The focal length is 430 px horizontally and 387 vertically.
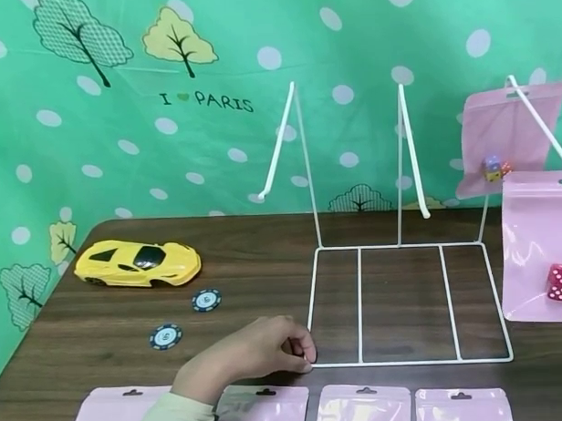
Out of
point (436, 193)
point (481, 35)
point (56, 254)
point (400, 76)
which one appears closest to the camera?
point (481, 35)

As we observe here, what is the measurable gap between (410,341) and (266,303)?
8.18 inches

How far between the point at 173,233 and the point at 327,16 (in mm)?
447

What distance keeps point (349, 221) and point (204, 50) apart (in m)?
0.332

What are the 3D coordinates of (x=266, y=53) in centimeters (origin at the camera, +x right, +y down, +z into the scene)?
(-1.2, -19.1, 51.0)

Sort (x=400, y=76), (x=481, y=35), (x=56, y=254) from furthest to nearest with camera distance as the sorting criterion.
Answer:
(x=56, y=254) → (x=400, y=76) → (x=481, y=35)

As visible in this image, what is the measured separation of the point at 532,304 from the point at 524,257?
0.046 meters

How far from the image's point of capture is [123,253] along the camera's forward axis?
67.0 centimetres

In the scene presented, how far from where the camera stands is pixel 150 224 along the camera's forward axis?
0.781 m

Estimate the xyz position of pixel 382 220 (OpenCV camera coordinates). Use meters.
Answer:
(0.167, 0.017, 0.688)

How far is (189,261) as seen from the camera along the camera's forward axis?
2.166 feet

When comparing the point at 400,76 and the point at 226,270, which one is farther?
the point at 226,270

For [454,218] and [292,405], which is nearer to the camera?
[292,405]

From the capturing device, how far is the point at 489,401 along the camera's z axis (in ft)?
1.376

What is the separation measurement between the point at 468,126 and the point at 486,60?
75 mm

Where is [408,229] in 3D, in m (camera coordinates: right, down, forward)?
(0.210, 0.033, 0.682)

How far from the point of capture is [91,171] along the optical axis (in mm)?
722

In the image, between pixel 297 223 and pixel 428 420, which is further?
pixel 297 223

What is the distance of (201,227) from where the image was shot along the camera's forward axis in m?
0.755

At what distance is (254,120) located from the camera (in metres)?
0.581

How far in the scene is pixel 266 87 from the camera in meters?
0.541

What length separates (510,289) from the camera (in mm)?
327

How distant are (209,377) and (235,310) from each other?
7.77 inches
